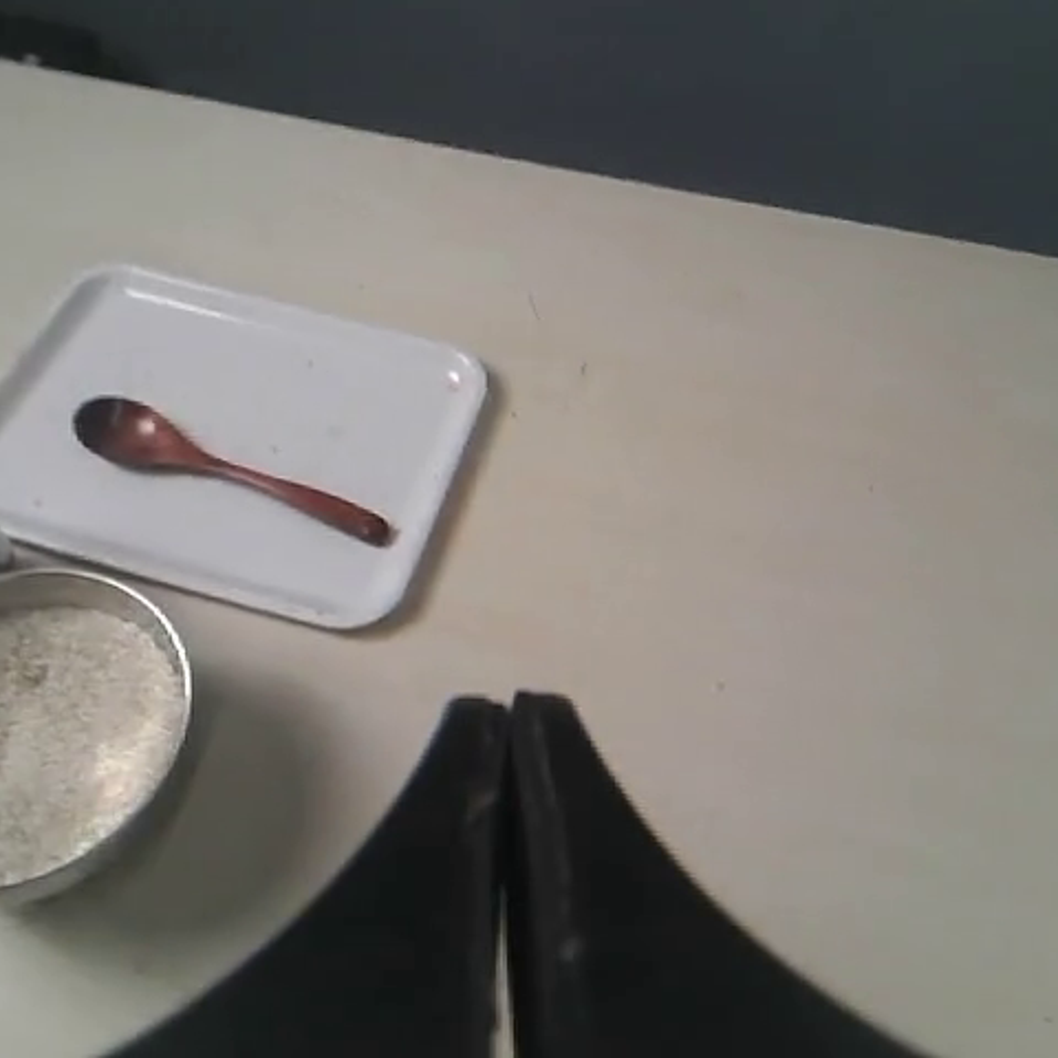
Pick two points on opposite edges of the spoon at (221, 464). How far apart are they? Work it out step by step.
True span ~ 18.2 cm
Edge pixels: (75, 416), (384, 519)
Apparent span = sqrt((384 - 75)**2 + (519 - 416)**2) = 326 px
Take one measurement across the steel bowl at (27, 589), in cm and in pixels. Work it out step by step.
True span ~ 13.5 cm
Edge pixels: (9, 574), (9, 907)
Apparent span = 907 - 574 = 333 px
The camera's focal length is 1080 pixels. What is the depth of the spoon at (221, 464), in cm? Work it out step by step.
Distance = focal length * true span / apparent span = 1080 * 18.2 / 326 = 60.3 cm
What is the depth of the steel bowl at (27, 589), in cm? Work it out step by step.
Distance = focal length * true span / apparent span = 1080 * 13.5 / 333 = 43.8 cm
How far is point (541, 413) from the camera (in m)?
0.629
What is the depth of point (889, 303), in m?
0.698
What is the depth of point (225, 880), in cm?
46.6
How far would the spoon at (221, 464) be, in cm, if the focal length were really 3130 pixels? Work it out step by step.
Distance = focal length * true span / apparent span = 3130 * 18.2 / 326 = 174.7 cm
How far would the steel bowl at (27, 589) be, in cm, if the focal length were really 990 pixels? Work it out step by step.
Distance = focal length * true span / apparent span = 990 * 13.5 / 333 = 40.1 cm
